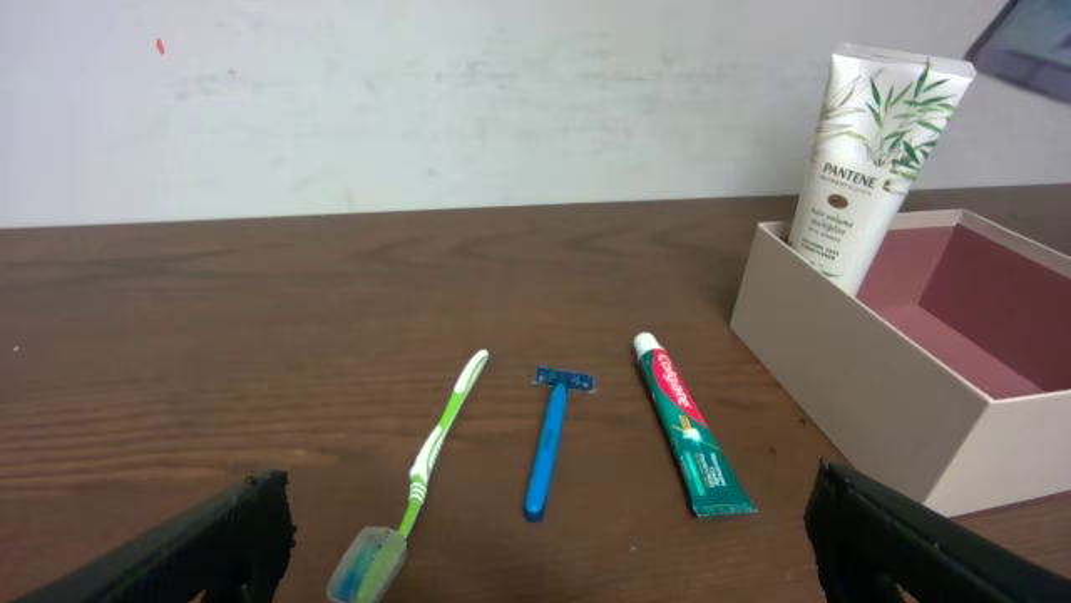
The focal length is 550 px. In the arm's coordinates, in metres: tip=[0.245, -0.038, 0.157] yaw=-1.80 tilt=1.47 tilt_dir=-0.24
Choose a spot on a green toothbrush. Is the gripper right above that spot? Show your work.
Green toothbrush: at (374, 558)
Spot straight below the gripper: below the picture
Offset right in the picture ~ -0.066 m
Offset up in the picture ~ 0.085 m
Picture right, in the arm's axes = (cos(yaw), sin(yaw)) = (cos(-1.80), sin(-1.80)) = (-0.227, -0.974)
Picture up, in the arm's axes = (-sin(yaw), cos(yaw)) = (0.974, -0.227)
Move = offset right * picture right + offset up * picture up = -0.066 * (-0.227, -0.974) + 0.085 * (0.974, -0.227) = (0.098, 0.045) m
Target = tip + move = (0.245, -0.038) + (0.098, 0.045) = (0.343, 0.007) m
Length of the move = sqrt(0.098**2 + 0.045**2) = 0.108 m
Lined up (within 0.02 m)? 0.108 >= 0.02, so no
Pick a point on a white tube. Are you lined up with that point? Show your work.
White tube: at (894, 91)
Spot straight below the gripper: below the picture
Offset right in the picture ~ 0.191 m
Offset up in the picture ~ 0.247 m
Picture right, in the arm's axes = (cos(yaw), sin(yaw)) = (cos(-1.80), sin(-1.80)) = (-0.227, -0.974)
Picture up, in the arm's axes = (-sin(yaw), cos(yaw)) = (0.974, -0.227)
Move = offset right * picture right + offset up * picture up = 0.191 * (-0.227, -0.974) + 0.247 * (0.974, -0.227) = (0.197, -0.242) m
Target = tip + move = (0.245, -0.038) + (0.197, -0.242) = (0.442, -0.280) m
Length of the move = sqrt(0.197**2 + (-0.242)**2) = 0.312 m
Lined up (within 0.02 m)? 0.312 >= 0.02, so no
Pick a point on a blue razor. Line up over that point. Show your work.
Blue razor: at (553, 377)
Spot straight below the gripper: below the picture
Offset right in the picture ~ 0.019 m
Offset up in the picture ~ 0.221 m
Picture right, in the arm's axes = (cos(yaw), sin(yaw)) = (cos(-1.80), sin(-1.80)) = (-0.227, -0.974)
Picture up, in the arm's axes = (-sin(yaw), cos(yaw)) = (0.974, -0.227)
Move = offset right * picture right + offset up * picture up = 0.019 * (-0.227, -0.974) + 0.221 * (0.974, -0.227) = (0.211, -0.069) m
Target = tip + move = (0.245, -0.038) + (0.211, -0.069) = (0.456, -0.107) m
Length of the move = sqrt(0.211**2 + (-0.069)**2) = 0.222 m
Lined up already (within 0.02 m)? 0.222 >= 0.02, so no
